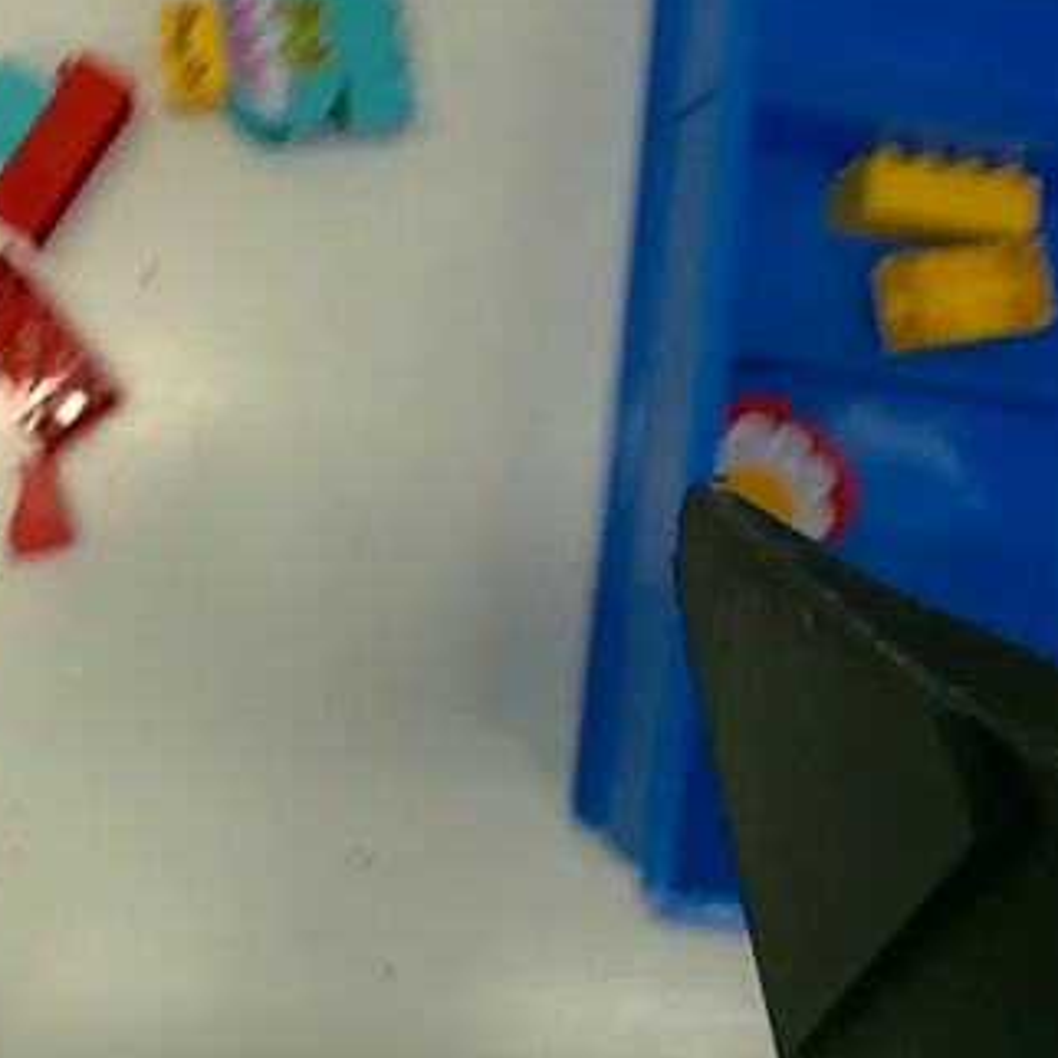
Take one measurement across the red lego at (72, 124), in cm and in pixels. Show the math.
Real size ≈ 6.0 cm
Edges: (7, 222), (111, 67)
Size in pixels = sqrt((111 - 7)^2 + (222 - 67)^2) = 187 px
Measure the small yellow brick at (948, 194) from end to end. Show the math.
Real size ≈ 7.1 cm
Edges: (836, 187), (1039, 201)
Size in pixels = sqrt((1039 - 836)^2 + (201 - 187)^2) = 203 px
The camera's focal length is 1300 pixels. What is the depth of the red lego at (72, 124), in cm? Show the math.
Distance from the camera = focal length * real size / size in pixels = 1300 * 6.0 / 187 = 41.7 cm
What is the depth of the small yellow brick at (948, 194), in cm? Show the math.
Distance from the camera = focal length * real size / size in pixels = 1300 * 7.1 / 203 = 45.5 cm
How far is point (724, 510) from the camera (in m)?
0.132
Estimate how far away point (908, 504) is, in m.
0.471
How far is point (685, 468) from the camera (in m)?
0.377
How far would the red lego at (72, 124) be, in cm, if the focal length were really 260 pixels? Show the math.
Distance from the camera = focal length * real size / size in pixels = 260 * 6.0 / 187 = 8.3 cm
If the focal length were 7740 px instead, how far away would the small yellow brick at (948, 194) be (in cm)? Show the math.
Distance from the camera = focal length * real size / size in pixels = 7740 * 7.1 / 203 = 270.7 cm
